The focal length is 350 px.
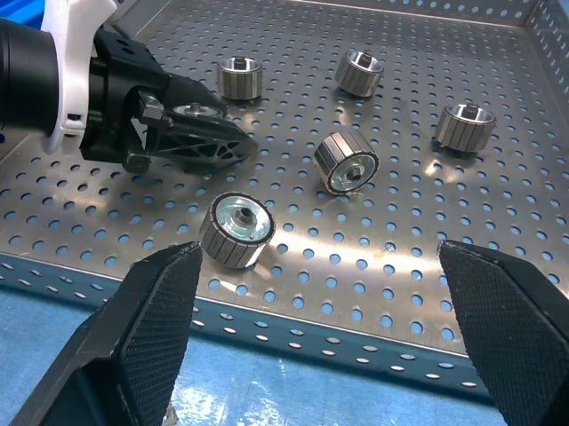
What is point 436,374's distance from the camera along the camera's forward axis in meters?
0.17

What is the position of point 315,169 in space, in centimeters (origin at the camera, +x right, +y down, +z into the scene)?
(2.6, -3.1, 25.3)

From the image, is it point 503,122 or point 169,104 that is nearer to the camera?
point 169,104

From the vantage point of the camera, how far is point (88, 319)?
0.07m

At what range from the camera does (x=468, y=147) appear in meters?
0.26

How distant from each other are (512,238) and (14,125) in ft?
0.94

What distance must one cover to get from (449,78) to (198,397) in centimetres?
34.5

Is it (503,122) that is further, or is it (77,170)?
(503,122)

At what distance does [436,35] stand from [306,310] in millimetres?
362

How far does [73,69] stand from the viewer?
156 millimetres

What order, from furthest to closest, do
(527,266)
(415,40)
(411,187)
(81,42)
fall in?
(415,40), (411,187), (81,42), (527,266)

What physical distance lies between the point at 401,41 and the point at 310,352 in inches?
13.63

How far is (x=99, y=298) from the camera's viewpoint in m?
0.19

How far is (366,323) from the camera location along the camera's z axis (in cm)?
18.4

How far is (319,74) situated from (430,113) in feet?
0.35

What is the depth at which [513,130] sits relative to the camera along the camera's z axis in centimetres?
29.6

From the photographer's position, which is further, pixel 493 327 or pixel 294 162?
pixel 294 162

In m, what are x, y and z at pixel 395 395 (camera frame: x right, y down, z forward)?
(0.059, 0.094, 0.178)

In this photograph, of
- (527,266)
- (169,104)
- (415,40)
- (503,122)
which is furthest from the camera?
(415,40)

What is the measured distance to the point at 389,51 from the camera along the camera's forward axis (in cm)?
36.6

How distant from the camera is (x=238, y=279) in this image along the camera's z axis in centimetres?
19.5

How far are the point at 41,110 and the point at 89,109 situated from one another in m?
0.02

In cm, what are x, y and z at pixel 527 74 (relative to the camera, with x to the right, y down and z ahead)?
(24.7, -13.7, 34.7)
